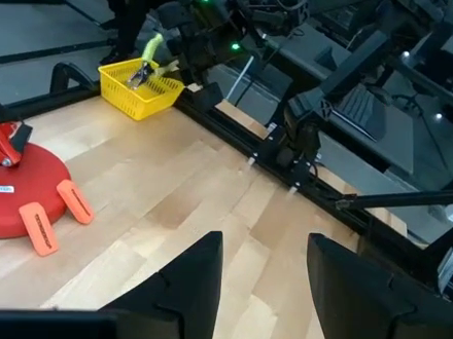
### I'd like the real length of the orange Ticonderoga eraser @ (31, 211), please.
Around 6 cm, longest side.

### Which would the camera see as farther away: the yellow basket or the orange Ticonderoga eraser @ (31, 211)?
The yellow basket is deeper.

